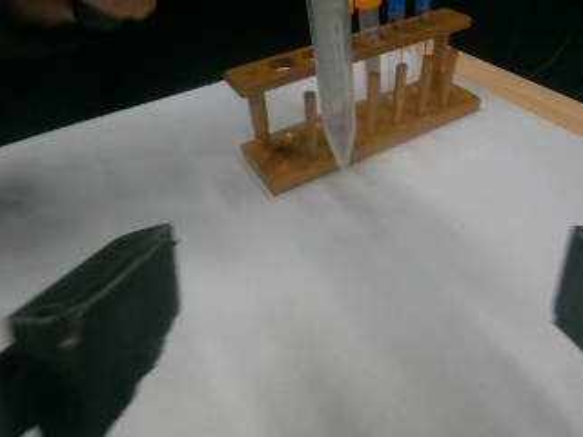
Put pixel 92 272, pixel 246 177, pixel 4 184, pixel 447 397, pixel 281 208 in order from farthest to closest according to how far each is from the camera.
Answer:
pixel 4 184, pixel 246 177, pixel 281 208, pixel 447 397, pixel 92 272

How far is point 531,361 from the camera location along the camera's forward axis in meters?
0.21

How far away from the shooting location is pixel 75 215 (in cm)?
34.1

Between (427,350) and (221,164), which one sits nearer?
(427,350)

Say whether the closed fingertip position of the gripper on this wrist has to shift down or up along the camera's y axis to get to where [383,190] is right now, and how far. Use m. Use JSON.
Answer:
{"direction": "up", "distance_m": 0.032}

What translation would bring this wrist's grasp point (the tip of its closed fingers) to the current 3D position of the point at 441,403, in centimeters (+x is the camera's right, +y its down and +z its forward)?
(6.2, 9.0, 9.3)

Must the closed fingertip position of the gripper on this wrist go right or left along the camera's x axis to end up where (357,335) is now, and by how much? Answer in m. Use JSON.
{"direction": "right", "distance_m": 0.022}

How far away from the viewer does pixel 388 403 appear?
20.8cm

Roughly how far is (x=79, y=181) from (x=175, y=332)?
0.653 feet

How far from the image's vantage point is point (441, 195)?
314 millimetres

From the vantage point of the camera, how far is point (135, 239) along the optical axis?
0.09 meters

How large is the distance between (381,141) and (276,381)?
0.23 meters

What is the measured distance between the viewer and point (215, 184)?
0.35m

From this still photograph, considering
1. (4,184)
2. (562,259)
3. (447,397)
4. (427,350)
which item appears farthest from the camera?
(4,184)

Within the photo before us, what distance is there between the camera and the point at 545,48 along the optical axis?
4.130 feet

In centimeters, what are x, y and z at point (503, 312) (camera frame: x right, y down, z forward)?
(13.3, 5.9, 23.6)

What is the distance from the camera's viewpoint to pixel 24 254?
315 mm

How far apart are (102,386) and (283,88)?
1.429 ft

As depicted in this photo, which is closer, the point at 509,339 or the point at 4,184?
the point at 509,339

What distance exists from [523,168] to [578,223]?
0.07 m

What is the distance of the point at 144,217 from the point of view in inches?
13.05

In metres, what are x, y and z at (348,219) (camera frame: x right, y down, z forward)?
(0.045, 0.001, 0.306)

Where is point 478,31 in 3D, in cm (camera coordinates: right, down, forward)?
(64.8, -64.9, 131.6)

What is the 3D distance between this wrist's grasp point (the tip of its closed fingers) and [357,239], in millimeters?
183

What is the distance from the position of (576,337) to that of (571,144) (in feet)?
1.14

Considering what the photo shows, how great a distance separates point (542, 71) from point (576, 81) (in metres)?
0.13
